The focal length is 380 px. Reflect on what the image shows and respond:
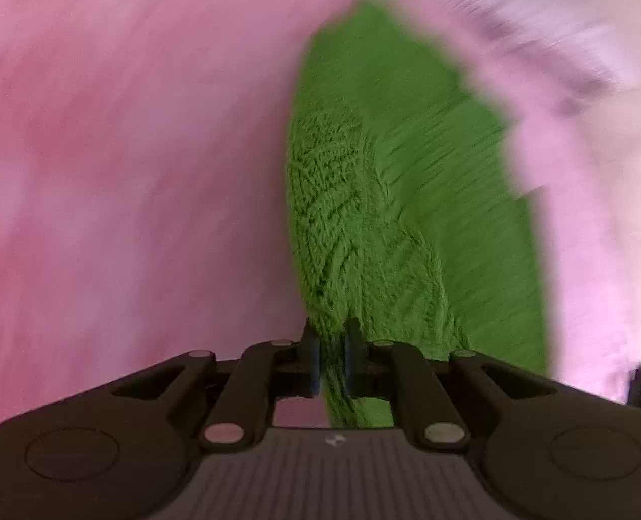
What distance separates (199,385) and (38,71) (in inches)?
9.13

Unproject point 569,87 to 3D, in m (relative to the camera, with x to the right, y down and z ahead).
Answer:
(0.682, -0.465, 0.776)

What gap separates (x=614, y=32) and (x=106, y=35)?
105.7 cm

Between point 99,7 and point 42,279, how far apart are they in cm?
21.1

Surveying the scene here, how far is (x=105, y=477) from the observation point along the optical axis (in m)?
0.04

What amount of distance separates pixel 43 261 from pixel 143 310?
6.1 centimetres

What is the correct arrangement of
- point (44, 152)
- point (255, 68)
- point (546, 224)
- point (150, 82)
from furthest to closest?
point (546, 224)
point (255, 68)
point (150, 82)
point (44, 152)

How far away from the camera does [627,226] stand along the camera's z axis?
758 mm

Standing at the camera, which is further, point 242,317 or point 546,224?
point 546,224

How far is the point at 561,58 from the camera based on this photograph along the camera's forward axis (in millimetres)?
666

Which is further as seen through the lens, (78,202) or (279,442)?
(78,202)

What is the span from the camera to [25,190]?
15.4 centimetres

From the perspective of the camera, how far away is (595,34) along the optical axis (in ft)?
1.86

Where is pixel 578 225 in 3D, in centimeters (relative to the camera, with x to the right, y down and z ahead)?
(51.3, -6.2, 61.5)

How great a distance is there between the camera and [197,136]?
0.23m

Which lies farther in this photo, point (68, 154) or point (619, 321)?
point (619, 321)

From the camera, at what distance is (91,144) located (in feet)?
0.60

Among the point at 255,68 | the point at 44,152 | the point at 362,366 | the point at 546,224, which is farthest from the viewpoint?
the point at 546,224

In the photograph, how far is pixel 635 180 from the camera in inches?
29.58

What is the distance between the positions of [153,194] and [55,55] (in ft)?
0.43

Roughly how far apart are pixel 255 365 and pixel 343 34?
35.2cm

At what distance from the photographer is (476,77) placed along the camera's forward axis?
0.53 metres

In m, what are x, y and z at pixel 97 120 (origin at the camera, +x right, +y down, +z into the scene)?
(-0.138, -0.083, 0.188)
